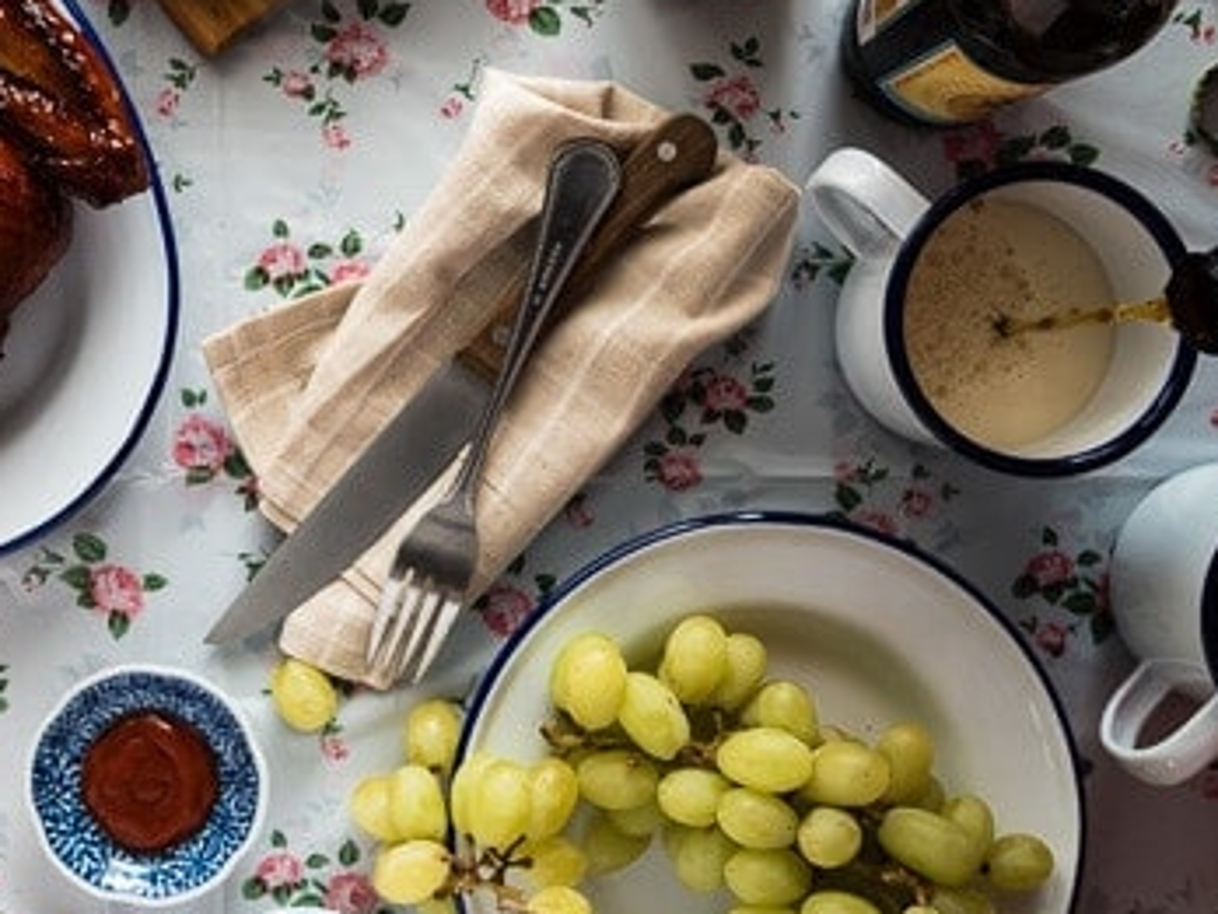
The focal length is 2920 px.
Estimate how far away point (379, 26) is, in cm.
98.2
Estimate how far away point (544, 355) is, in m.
0.955
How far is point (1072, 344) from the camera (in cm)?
92.8
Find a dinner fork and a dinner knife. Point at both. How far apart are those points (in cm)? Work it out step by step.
Dinner fork: at (453, 520), depth ≈ 94.1 cm
Dinner knife: at (446, 404), depth ≈ 95.0 cm
Gap across the image ≈ 3.7 cm
Depth gap = 95.0 - 94.1 = 0.9 cm
Total distance = sqrt(gap across the image^2 + depth gap^2) = sqrt(3.7^2 + 0.9^2) = 3.8 cm
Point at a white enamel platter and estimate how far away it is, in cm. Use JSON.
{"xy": [50, 341], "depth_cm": 96.9}
